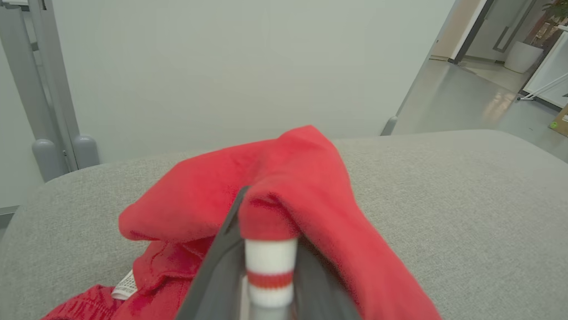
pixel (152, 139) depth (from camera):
59 cm
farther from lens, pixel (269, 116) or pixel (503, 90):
pixel (503, 90)
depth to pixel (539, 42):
369 cm
